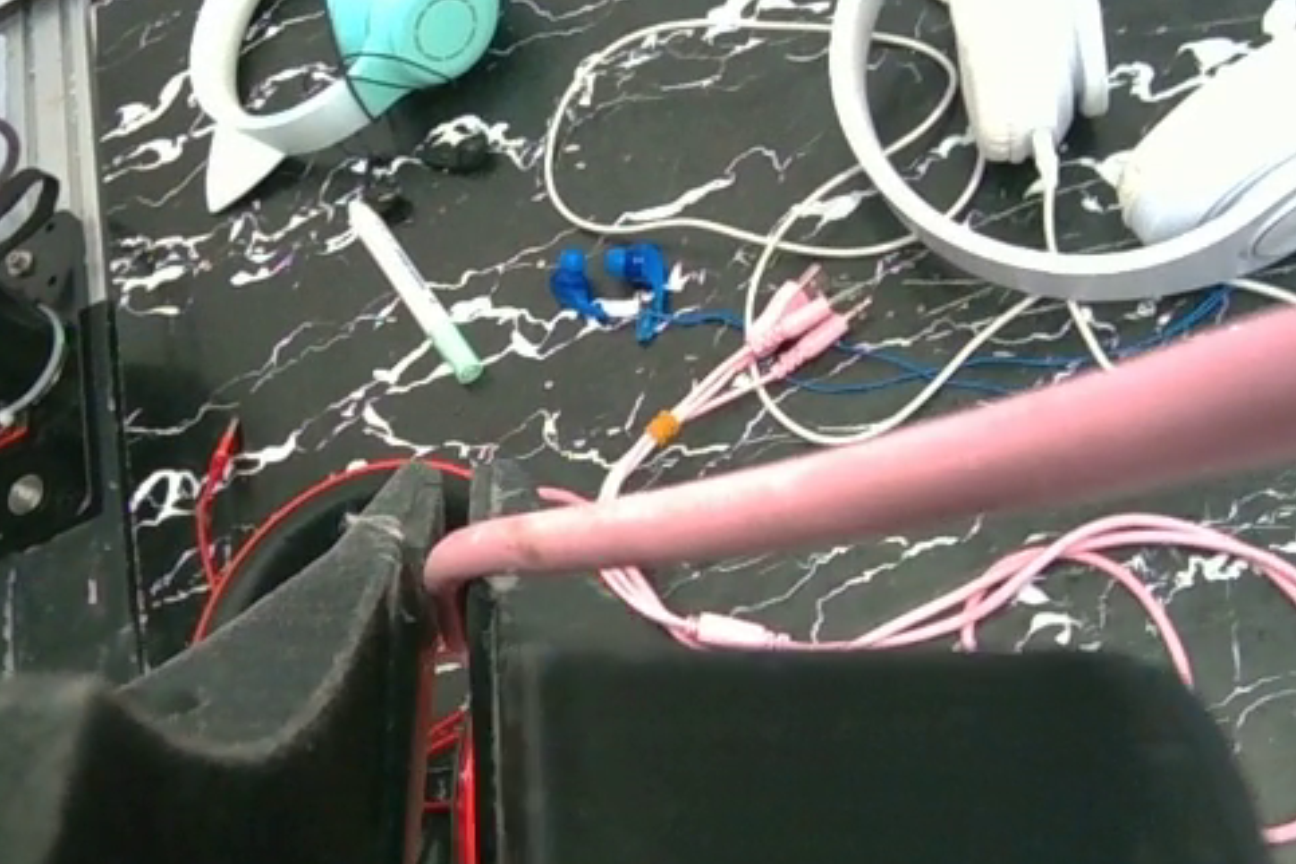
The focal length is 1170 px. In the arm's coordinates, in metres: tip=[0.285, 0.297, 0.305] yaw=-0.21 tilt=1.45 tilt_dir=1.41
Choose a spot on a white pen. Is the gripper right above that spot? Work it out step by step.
White pen: at (414, 293)
Spot straight below the gripper: (815, 844)
Gap right in the picture ~ -0.144 m
Gap up in the picture ~ 0.243 m
Picture right, in the arm's axes = (cos(yaw), sin(yaw)) = (cos(-0.21), sin(-0.21)) = (0.978, -0.208)
Picture up, in the arm's axes = (-sin(yaw), cos(yaw)) = (0.208, 0.978)
Move = gap right * picture right + gap up * picture up = -0.144 * (0.978, -0.208) + 0.243 * (0.208, 0.978) = (-0.090, 0.268) m
New position = tip + move = (0.285, 0.297) + (-0.090, 0.268) = (0.195, 0.565) m
Distance to move = sqrt((-0.090)**2 + 0.268**2) = 0.283 m
Lined up (within 0.02 m)? 0.283 >= 0.02, so no
